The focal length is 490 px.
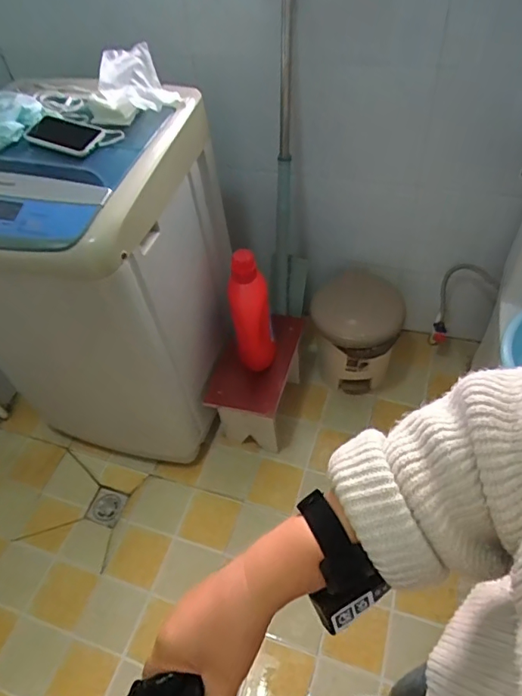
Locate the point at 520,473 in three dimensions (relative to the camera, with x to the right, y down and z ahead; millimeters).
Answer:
(168, 82, 318)

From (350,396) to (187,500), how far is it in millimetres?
661

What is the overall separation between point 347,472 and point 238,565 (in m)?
0.109

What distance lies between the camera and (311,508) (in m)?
0.382

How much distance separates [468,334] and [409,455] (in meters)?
1.476

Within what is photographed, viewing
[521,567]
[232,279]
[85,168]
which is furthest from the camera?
[232,279]

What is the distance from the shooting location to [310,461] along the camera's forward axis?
158.2 cm

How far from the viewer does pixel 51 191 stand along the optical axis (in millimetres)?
927

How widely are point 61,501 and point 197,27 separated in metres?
1.411

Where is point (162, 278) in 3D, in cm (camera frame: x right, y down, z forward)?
(-21.8, -15.3, 108.1)

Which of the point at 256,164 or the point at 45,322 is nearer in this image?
the point at 45,322

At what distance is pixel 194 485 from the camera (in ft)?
5.037

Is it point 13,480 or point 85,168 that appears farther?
point 13,480

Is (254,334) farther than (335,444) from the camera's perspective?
No

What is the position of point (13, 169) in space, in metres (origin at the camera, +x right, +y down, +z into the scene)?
(-0.497, -0.358, 0.984)

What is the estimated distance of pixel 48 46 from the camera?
1439 millimetres

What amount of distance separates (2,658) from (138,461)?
610 millimetres

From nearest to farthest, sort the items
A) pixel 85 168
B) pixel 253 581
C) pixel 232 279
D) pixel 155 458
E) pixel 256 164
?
1. pixel 253 581
2. pixel 85 168
3. pixel 232 279
4. pixel 256 164
5. pixel 155 458

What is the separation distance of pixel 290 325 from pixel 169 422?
49.7 cm

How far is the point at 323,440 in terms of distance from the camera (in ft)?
5.289

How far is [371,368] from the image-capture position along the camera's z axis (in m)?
1.665

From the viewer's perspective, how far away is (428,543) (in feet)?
1.095

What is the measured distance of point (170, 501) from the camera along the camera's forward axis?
149.6cm
